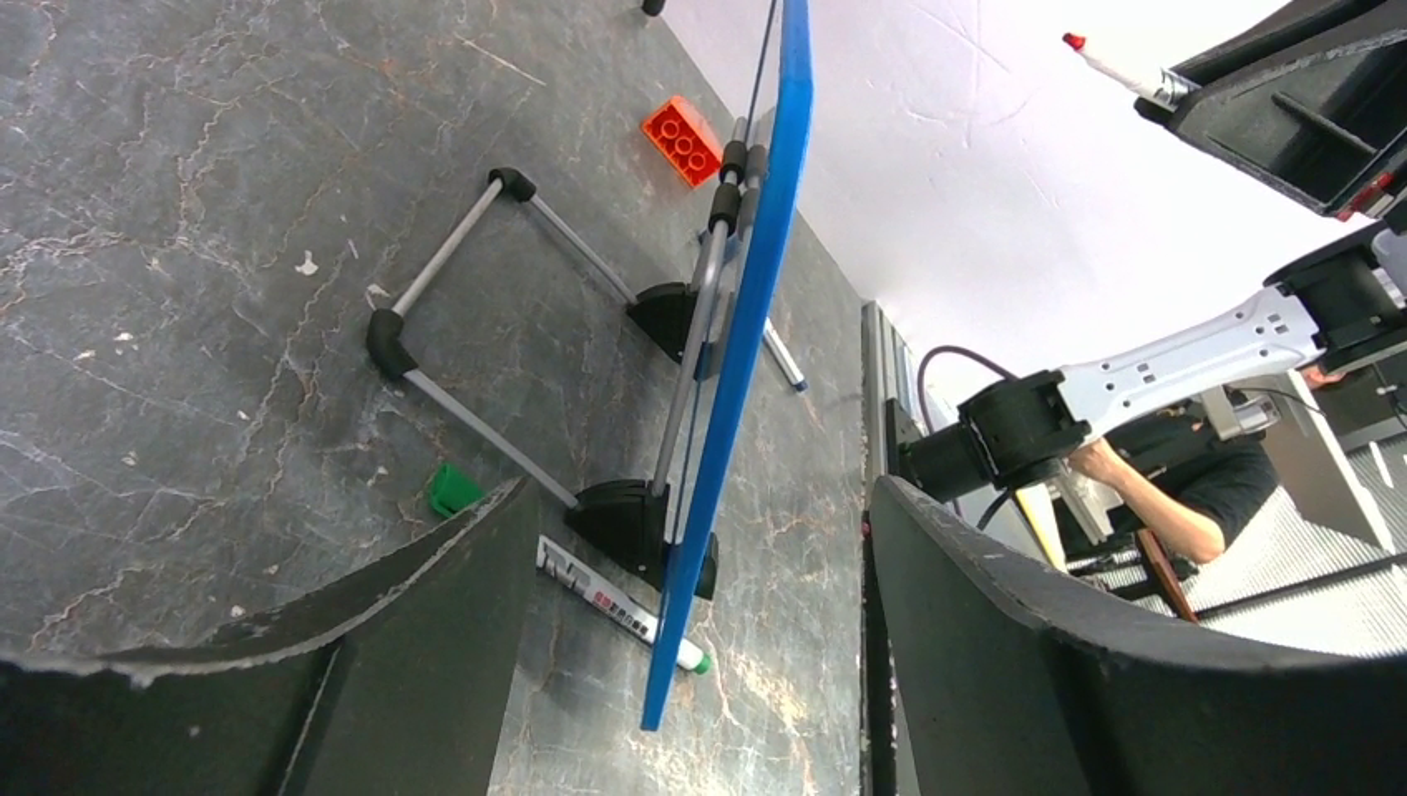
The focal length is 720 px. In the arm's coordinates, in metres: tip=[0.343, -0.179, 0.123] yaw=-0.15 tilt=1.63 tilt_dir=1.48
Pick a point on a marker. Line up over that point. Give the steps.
Marker: at (1150, 82)
Going straight down, the gripper lands at: (705, 489)
Error right in the picture ≈ 0.078 m
Error up in the picture ≈ 0.144 m
Picture right, in the arm's axes = (cos(yaw), sin(yaw)) = (cos(-0.15), sin(-0.15)) = (0.989, -0.149)
Picture up, in the arm's axes = (-sin(yaw), cos(yaw)) = (0.149, 0.989)
Move = error right × picture right + error up × picture up = 0.078 × (0.989, -0.149) + 0.144 × (0.149, 0.989) = (0.099, 0.131) m
Goal = tip + move = (0.343, -0.179) + (0.099, 0.131) = (0.442, -0.048) m
Distance to move = √(0.099² + 0.131²) = 0.164 m
Lined up already (within 0.02 m)? 0.164 ≥ 0.02, so no
